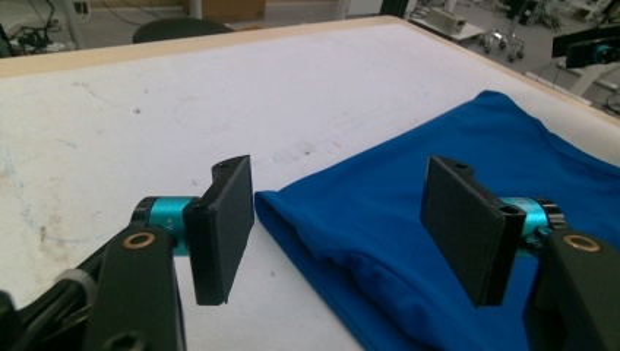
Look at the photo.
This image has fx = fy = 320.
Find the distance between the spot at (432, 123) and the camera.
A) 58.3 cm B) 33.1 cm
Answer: B
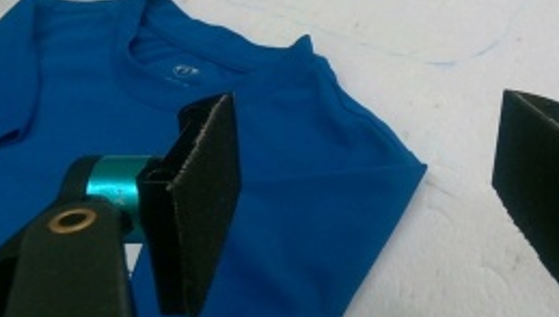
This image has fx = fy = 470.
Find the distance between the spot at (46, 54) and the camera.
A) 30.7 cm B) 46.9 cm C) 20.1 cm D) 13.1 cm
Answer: A
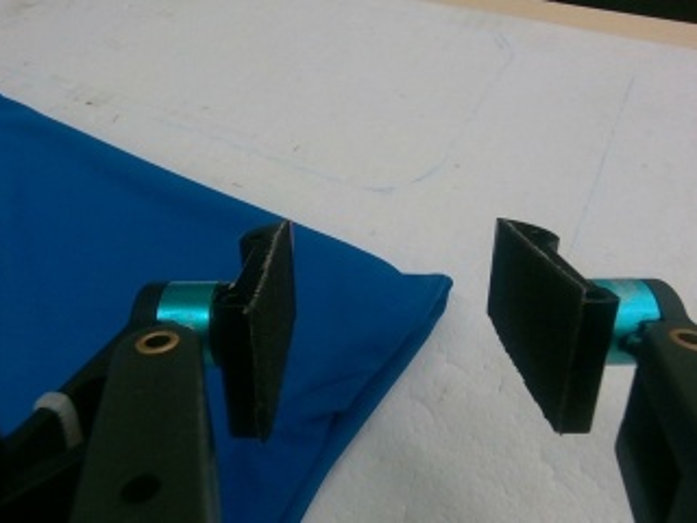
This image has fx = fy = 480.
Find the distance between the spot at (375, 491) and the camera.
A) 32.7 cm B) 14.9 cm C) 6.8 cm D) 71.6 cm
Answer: B
